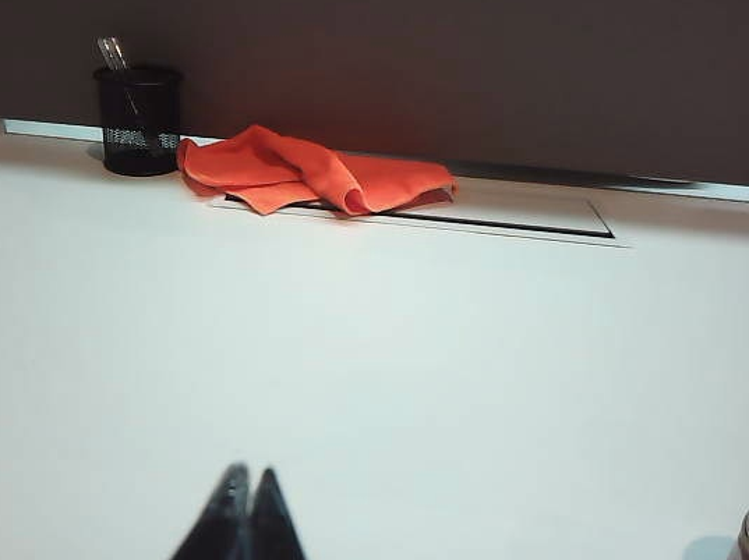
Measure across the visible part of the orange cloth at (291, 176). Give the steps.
Real size ≈ 25.4 cm
Edge pixels: (177, 152), (409, 201)
Size in the image = sqrt((409 - 177)^2 + (201 - 152)^2) = 237 px
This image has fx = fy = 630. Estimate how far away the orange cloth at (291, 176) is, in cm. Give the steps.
Depth = focal length * real size / size in the image = 630 * 25.4 / 237 = 67.5 cm
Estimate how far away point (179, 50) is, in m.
0.688
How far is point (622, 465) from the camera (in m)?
0.333
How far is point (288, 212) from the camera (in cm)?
60.9
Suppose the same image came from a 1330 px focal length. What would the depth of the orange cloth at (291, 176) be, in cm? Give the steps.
Depth = focal length * real size / size in the image = 1330 * 25.4 / 237 = 142.5 cm
